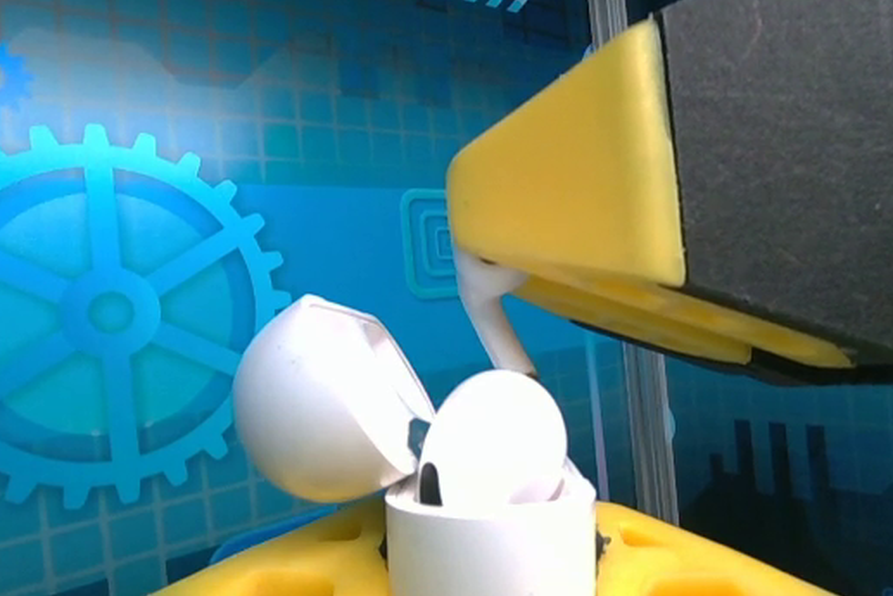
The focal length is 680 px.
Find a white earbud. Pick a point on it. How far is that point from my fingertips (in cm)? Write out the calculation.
Where the fingertips would meet: at (494, 541), depth ≈ 9.3 cm
White earbud: at (494, 446), depth ≈ 6.8 cm
Forward = object depth − fingertip depth = 6.8 − 9.3 = -2.5 cm
Right of the fingertips ≈ 0.0 cm
Down from the fingertips ≈ -1.9 cm
Total distance = √(forward² + right² + down²) = √((-2.5)² + 0.0² + (-1.9)²) = 3.1 cm
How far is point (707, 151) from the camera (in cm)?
8.4
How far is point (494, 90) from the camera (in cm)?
77.7
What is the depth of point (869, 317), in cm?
8.1
